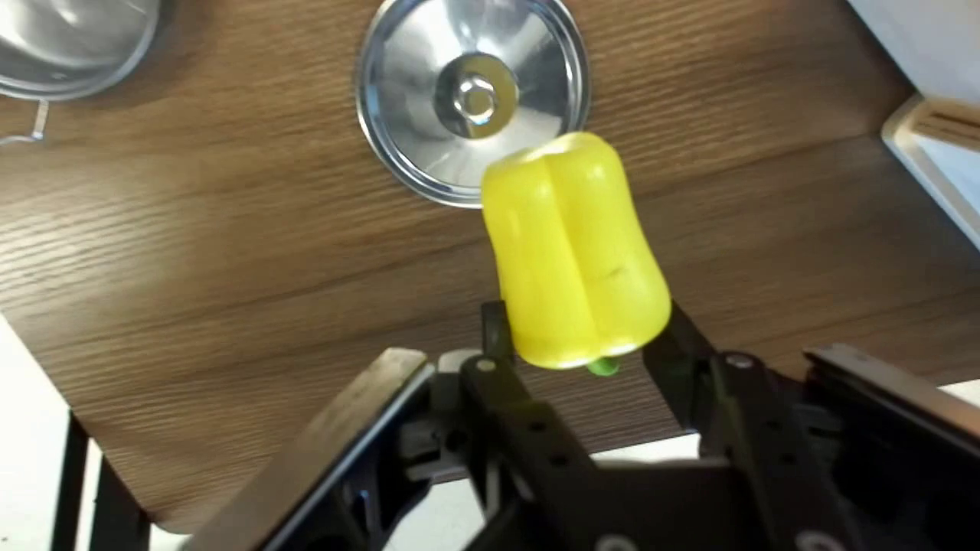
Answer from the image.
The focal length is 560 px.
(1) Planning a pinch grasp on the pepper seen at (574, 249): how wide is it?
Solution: 41 millimeters
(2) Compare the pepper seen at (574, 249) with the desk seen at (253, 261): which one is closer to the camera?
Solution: The pepper
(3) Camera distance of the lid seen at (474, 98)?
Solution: 241 millimeters
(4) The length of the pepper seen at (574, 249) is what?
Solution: 61 millimeters
